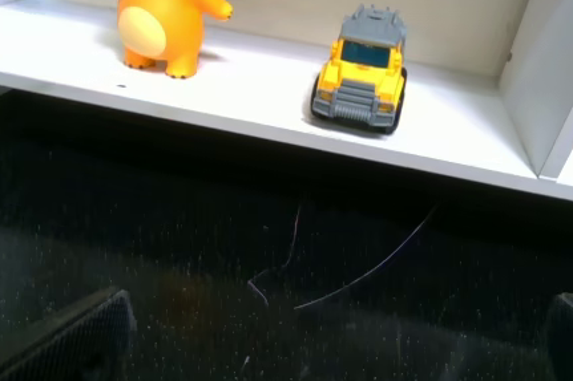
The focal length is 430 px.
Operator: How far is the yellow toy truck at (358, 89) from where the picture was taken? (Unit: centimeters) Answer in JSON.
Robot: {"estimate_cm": 28.0}
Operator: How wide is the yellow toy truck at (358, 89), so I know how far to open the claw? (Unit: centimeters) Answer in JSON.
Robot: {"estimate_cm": 5.4}
